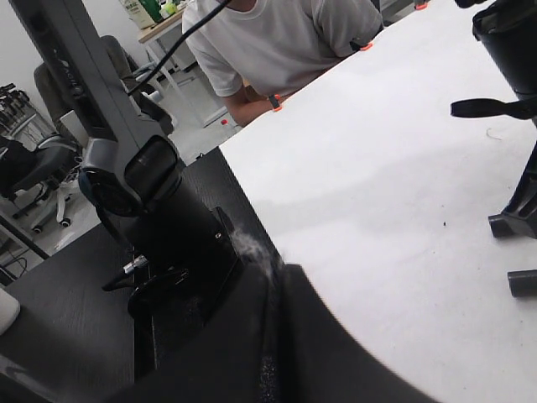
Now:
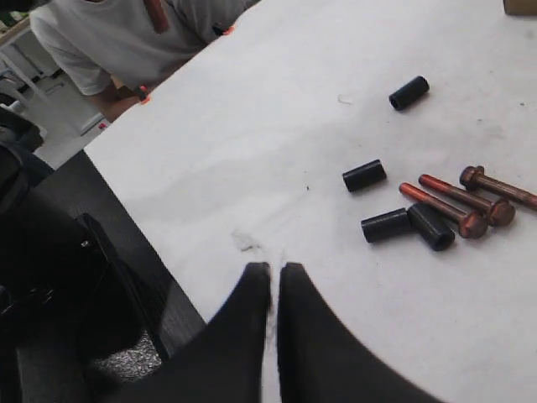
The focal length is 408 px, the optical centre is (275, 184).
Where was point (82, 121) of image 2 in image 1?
[206, 114]
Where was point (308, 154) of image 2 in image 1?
[447, 188]
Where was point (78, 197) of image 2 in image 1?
[211, 192]
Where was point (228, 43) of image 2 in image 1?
[364, 59]
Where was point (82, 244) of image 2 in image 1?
[216, 236]
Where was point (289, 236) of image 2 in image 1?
[420, 271]
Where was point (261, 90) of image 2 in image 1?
[397, 112]
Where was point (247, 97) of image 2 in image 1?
[381, 118]
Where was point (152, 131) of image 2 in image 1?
[282, 140]
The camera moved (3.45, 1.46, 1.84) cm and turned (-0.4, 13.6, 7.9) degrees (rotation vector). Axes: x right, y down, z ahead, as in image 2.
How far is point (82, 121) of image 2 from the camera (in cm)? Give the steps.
Same point in image 1: (206, 114)
Lens distortion: small
With the camera's turn undone = (206, 114) rotated by (0.4, -13.6, -7.9) degrees = (90, 124)
Disparity in x = 90 - 82 = 8 px, too small to triangulate
Depth by eye: about 284.6 cm
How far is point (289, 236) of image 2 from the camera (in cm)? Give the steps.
Same point in image 1: (420, 271)
Lens distortion: small
With the camera's turn undone = (420, 271) rotated by (0.4, -13.6, -7.9) degrees = (327, 250)
Disparity in x = 327 - 289 = 38 px
Pixels from centre = 327 - 275 = 52 px
Depth = (focal length * move right - pixels from centre * move ahead) / disparity = (408 * 3.45 - 52 * 1.84) / 38 = (1407.6 - 95.68) / 38 = 1311.92 / 38 = 34.5 cm
